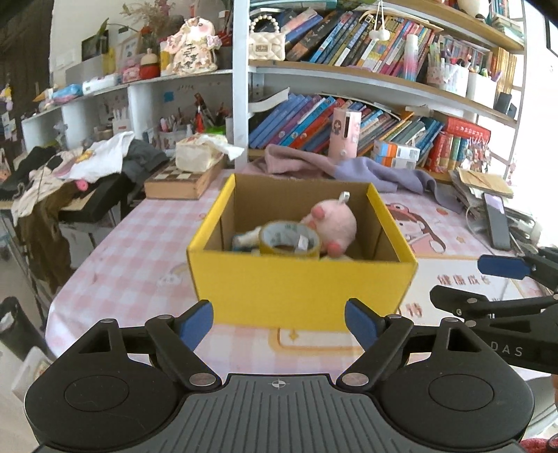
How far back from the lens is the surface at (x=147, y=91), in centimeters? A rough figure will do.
76
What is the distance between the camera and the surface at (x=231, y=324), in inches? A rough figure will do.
12
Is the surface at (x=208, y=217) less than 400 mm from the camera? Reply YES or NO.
YES
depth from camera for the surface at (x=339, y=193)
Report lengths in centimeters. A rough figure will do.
41
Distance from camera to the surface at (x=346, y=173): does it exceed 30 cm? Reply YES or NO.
YES
